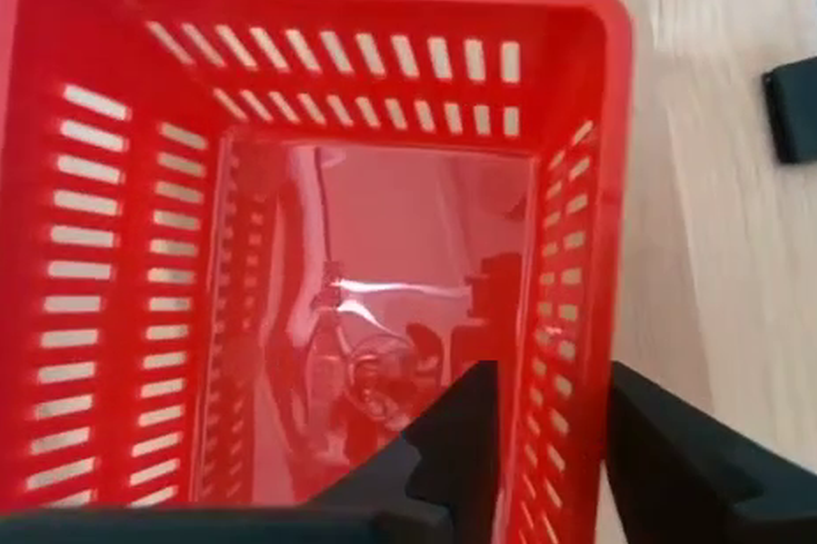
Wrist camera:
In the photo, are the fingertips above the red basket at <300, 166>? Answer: no
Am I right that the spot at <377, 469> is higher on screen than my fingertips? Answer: no
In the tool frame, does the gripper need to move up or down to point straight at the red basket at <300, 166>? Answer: up
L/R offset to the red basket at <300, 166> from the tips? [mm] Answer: left 63
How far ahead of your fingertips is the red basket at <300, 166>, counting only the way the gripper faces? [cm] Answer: 6
